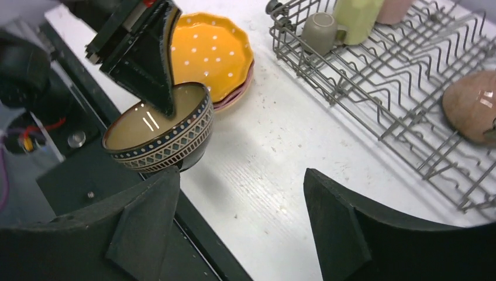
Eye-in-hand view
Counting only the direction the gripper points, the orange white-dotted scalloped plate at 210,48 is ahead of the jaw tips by 33 cm.
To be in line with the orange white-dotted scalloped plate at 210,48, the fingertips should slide 6 cm to the left.
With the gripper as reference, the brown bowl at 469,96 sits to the right.
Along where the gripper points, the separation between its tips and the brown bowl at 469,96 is 22 cm.
